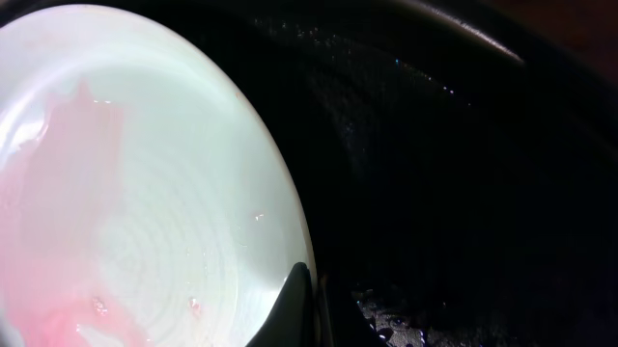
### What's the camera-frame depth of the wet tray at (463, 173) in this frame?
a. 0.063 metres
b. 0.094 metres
b

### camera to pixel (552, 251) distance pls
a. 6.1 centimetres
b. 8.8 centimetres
b

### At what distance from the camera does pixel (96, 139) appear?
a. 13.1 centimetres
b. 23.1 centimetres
a

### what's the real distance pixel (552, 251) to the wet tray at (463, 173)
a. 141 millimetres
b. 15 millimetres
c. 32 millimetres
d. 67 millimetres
c

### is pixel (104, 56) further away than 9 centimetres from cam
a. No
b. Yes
b

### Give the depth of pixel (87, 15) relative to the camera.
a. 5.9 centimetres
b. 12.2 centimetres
b

